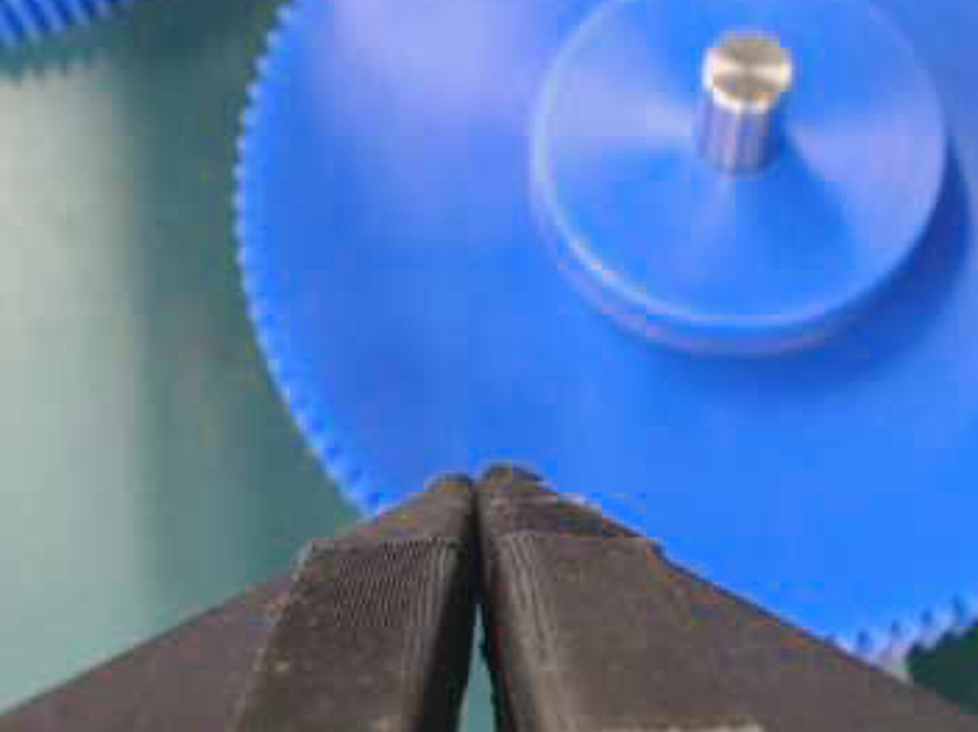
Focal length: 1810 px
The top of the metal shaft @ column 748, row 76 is 8.2 centimetres above the tabletop.
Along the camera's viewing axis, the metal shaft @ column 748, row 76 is 24.4 centimetres out.
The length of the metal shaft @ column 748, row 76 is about 2.0 centimetres.
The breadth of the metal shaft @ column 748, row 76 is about 1.0 centimetres.
